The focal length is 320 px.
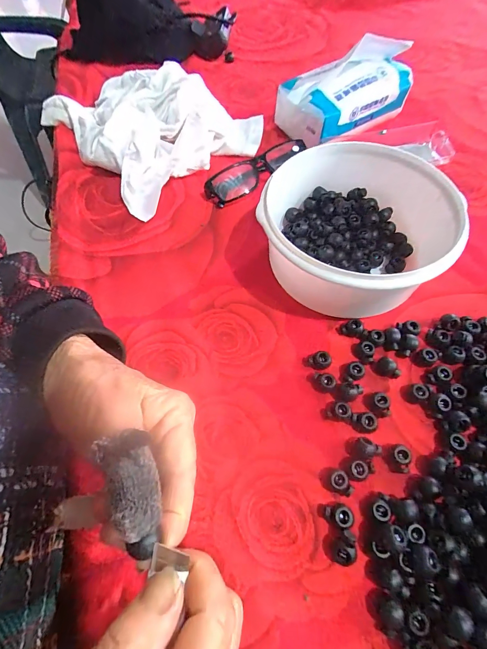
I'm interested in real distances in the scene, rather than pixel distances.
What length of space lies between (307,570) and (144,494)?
134mm

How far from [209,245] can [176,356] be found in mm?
133

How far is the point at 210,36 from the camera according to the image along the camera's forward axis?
52.9 centimetres

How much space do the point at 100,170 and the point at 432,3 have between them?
876mm

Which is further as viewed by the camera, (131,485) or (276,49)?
(276,49)

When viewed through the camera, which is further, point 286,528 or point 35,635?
point 286,528

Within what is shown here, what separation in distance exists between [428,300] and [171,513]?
0.937ft

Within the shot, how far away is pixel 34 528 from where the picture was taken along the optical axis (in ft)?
0.587

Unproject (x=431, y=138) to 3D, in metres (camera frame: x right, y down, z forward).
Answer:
(0.238, -0.235, 0.407)

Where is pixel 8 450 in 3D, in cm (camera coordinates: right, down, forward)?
(-12.9, 6.9, 17.6)

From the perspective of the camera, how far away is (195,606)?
135 millimetres

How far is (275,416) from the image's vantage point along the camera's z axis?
0.258 metres

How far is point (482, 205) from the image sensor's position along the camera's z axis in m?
0.369

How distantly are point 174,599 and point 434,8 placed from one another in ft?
3.633

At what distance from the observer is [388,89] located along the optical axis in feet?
1.332

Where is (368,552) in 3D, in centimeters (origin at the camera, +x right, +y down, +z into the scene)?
(8.3, 15.1, 21.3)

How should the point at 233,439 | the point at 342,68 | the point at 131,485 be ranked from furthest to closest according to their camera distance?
the point at 342,68 → the point at 233,439 → the point at 131,485

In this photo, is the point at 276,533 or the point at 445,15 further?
the point at 445,15

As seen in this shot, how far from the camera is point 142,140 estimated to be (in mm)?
374

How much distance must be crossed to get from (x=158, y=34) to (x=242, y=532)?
724 mm

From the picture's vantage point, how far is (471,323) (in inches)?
11.10

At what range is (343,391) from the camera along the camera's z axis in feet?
0.850

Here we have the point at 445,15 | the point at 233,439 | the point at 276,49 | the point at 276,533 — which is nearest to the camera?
the point at 276,533
